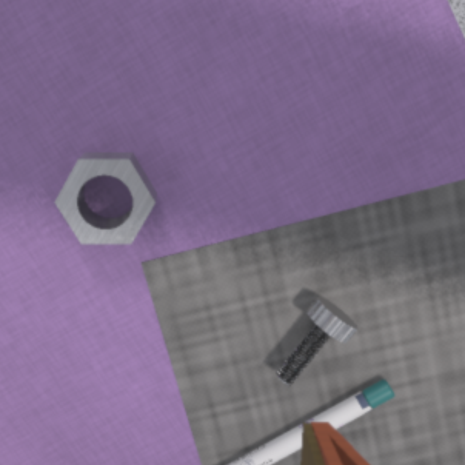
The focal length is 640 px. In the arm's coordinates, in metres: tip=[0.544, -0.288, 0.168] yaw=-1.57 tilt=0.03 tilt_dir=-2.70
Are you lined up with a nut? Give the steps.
Nut: pixel (94, 222)
Where the gripper would land: (162, 227)
Gap right in the image ≈ -0.031 m
Gap up in the image ≈ 0.006 m
Image right, in the arm's axes = (cos(yaw), sin(yaw)) = (cos(-1.57), sin(-1.57)) = (0.001, -1.000)
Image up, in the arm's axes = (-sin(yaw), cos(yaw)) = (1.000, 0.001)
Move = gap right × image right + gap up × image up = -0.031 × (0.001, -1.000) + 0.006 × (1.000, 0.001) = (0.006, 0.031) m
Goal = tip + move = (0.544, -0.288) + (0.006, 0.031) = (0.550, -0.257) m
Length of the move = √(0.006² + 0.031²) = 0.032 m
Lined up (within 0.02 m)? 0.032 ≥ 0.02, so no
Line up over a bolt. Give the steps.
Bolt: pixel (317, 334)
Where the gripper would land: (162, 227)
Gap right in the image ≈ 0.074 m
Gap up in the image ≈ -0.048 m
Image right, in the arm's axes = (cos(yaw), sin(yaw)) = (cos(-1.57), sin(-1.57)) = (0.001, -1.000)
Image up, in the arm's axes = (-sin(yaw), cos(yaw)) = (1.000, 0.001)
Move = gap right × image right + gap up × image up = 0.074 × (0.001, -1.000) + (-0.048) × (1.000, 0.001) = (-0.048, -0.074) m
Goal = tip + move = (0.544, -0.288) + (-0.048, -0.074) = (0.496, -0.362) m
Length of the move = √((-0.048)² + (-0.074)²) = 0.088 m
Lined up before moving (within 0.02 m)? 0.088 ≥ 0.02, so no
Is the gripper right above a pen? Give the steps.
Pen: pixel (281, 447)
Where the gripper would land: (162, 227)
Gap right in the image ≈ 0.060 m
Gap up in the image ≈ -0.113 m
Image right, in the arm's axes = (cos(yaw), sin(yaw)) = (cos(-1.57), sin(-1.57)) = (0.001, -1.000)
Image up, in the arm's axes = (-sin(yaw), cos(yaw)) = (1.000, 0.001)
Move = gap right × image right + gap up × image up = 0.060 × (0.001, -1.000) + (-0.113) × (1.000, 0.001) = (-0.113, -0.060) m
Goal = tip + move = (0.544, -0.288) + (-0.113, -0.060) = (0.431, -0.348) m
Length of the move = √((-0.113)² + (-0.060)²) = 0.128 m
Lined up (within 0.02 m)? 0.128 ≥ 0.02, so no
